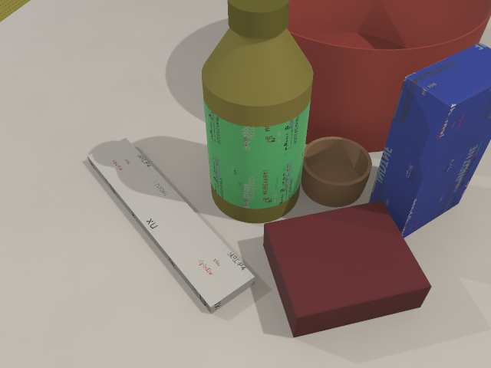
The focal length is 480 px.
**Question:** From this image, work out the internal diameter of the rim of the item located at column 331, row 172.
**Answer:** 4.1 centimetres

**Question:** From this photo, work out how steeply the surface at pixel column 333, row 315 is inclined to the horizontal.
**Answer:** 90°

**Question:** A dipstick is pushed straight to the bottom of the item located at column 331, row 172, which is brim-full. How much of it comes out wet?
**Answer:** 2.0 centimetres

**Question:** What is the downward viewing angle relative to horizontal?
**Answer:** 47°

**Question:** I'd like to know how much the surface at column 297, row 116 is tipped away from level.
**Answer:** 89°

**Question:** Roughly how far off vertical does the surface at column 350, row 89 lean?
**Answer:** 3°

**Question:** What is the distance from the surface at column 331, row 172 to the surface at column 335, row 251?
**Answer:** 8.4 centimetres

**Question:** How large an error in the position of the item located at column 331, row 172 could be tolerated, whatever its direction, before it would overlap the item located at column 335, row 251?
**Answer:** 1.7 centimetres

